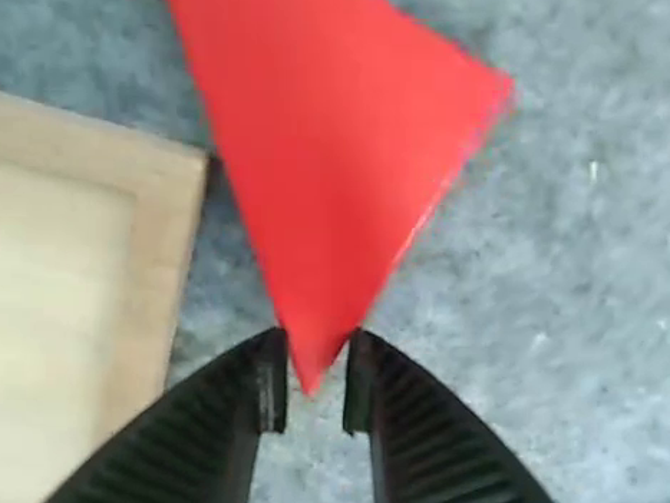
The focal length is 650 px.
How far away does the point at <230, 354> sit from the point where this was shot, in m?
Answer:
0.111
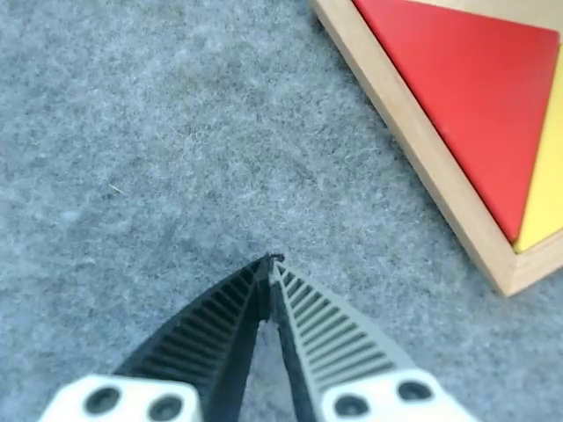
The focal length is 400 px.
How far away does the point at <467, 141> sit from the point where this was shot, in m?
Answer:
0.123
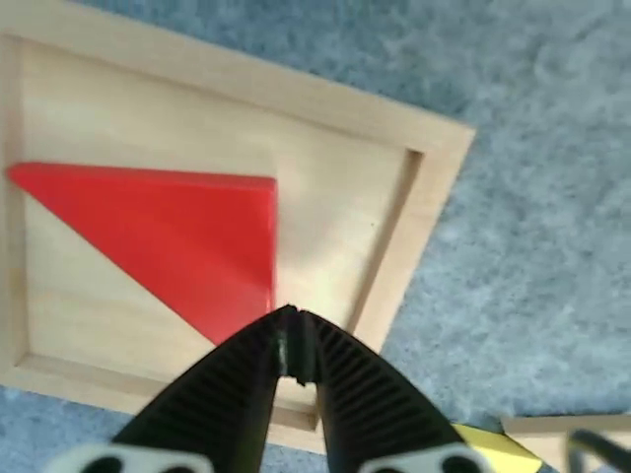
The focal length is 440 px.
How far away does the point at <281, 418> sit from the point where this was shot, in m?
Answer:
0.153
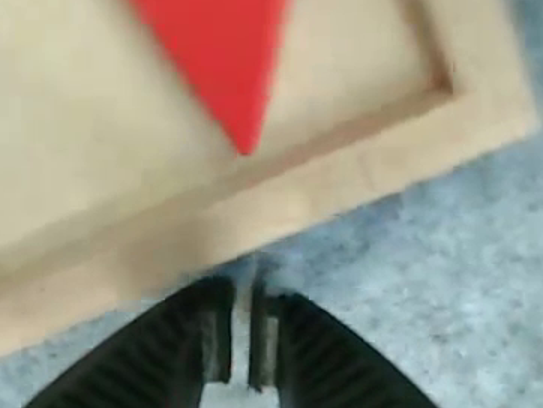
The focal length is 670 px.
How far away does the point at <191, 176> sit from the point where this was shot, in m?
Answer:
0.108
